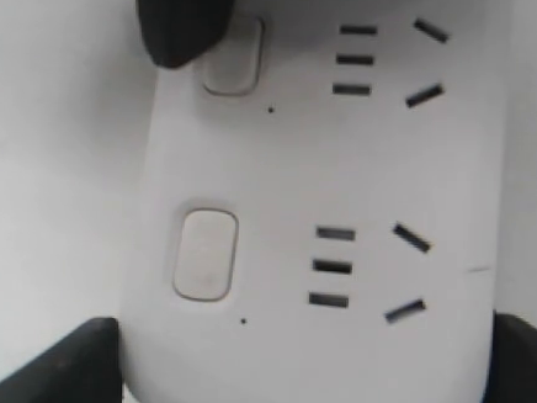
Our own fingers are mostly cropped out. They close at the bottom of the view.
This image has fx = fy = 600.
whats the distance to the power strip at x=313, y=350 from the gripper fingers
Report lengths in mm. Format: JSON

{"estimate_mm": 16}

